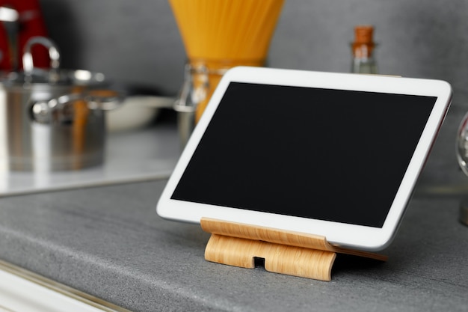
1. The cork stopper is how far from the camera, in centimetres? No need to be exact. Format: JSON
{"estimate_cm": 134}
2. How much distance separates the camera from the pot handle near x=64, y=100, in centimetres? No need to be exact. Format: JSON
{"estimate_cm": 156}
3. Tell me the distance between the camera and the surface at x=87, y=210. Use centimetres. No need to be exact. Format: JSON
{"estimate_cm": 137}
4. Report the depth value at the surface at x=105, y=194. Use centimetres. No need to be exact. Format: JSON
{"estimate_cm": 146}
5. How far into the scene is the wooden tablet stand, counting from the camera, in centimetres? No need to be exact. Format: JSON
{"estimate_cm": 112}
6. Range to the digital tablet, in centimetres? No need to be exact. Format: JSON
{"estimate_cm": 114}
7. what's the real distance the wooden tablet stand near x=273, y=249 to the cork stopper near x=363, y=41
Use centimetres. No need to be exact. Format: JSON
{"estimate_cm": 35}
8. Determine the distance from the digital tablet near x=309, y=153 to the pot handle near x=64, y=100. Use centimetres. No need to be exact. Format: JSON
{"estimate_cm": 54}
